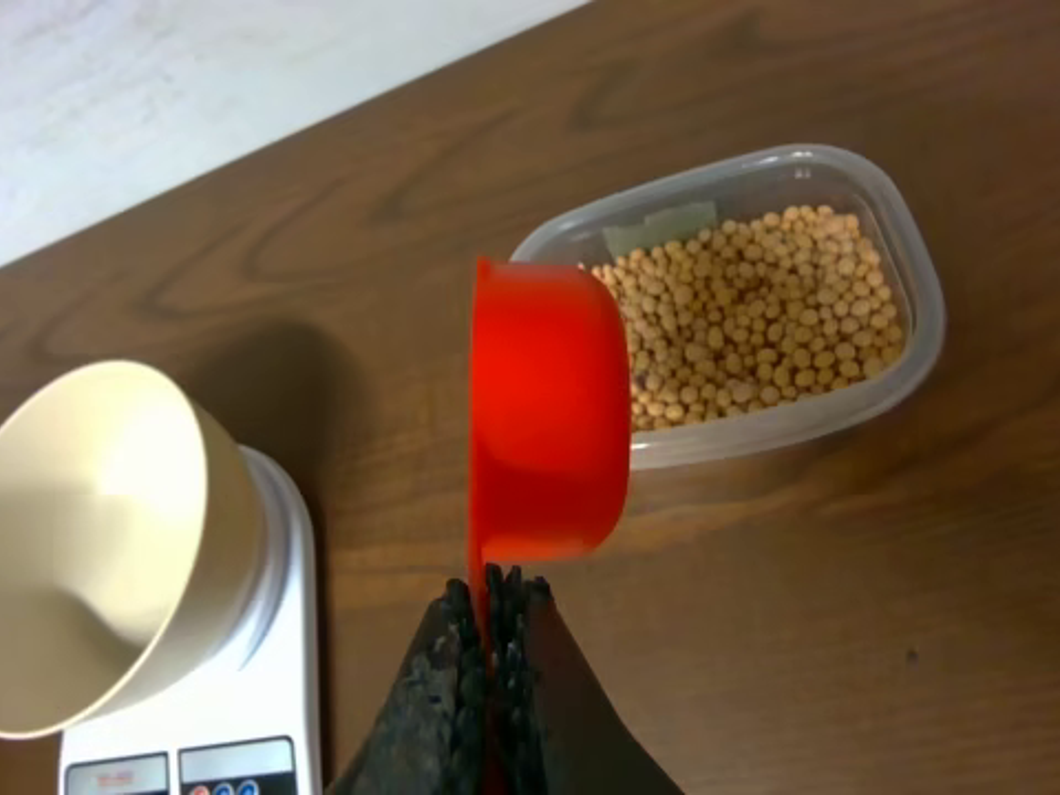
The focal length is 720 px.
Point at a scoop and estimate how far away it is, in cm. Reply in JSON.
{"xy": [548, 478], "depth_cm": 9.8}
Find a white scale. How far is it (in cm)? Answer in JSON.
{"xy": [219, 738], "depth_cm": 34.1}
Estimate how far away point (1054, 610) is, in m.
0.26
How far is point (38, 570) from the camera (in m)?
0.38
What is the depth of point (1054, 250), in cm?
30.0
